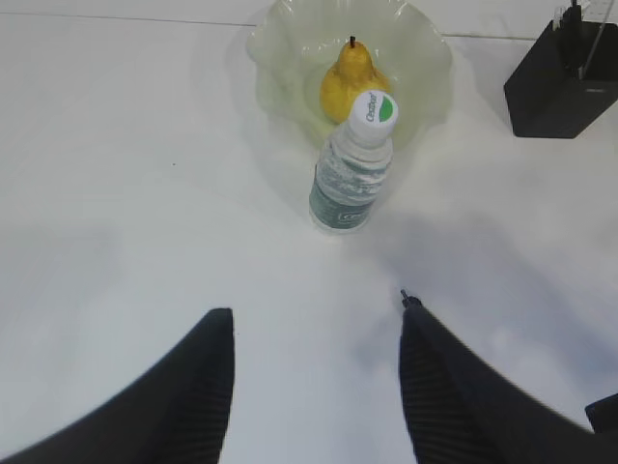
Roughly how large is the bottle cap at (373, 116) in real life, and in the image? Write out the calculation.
True span ≈ 3.5 cm
Edge pixels: (362, 139), (385, 93)
Span in the image = sqrt((385 - 362)^2 + (139 - 93)^2) = 51 px
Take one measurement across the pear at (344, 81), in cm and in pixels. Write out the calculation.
True span ≈ 6.4 cm
Edge pixels: (321, 98), (372, 63)
Span in the image = sqrt((372 - 321)^2 + (98 - 63)^2) = 62 px
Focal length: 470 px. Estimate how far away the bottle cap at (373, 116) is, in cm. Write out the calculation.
Depth = focal length * true span / span in the image = 470 * 3.5 / 51 = 32.3 cm
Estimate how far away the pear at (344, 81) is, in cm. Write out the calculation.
Depth = focal length * true span / span in the image = 470 * 6.4 / 62 = 48.5 cm
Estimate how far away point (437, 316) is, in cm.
44.8
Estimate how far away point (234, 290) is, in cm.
44.0
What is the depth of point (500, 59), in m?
0.584
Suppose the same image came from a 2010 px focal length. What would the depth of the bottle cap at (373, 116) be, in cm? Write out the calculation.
Depth = focal length * true span / span in the image = 2010 * 3.5 / 51 = 137.9 cm
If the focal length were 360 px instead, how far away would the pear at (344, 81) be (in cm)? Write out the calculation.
Depth = focal length * true span / span in the image = 360 * 6.4 / 62 = 37.2 cm
